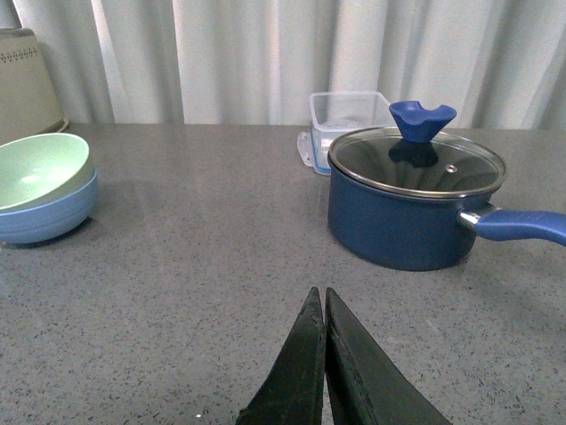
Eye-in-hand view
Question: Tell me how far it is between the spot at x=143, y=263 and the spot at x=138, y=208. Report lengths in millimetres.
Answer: 115 mm

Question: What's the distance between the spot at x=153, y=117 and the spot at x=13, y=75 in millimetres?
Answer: 238 mm

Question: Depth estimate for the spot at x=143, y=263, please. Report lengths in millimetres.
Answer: 352 mm

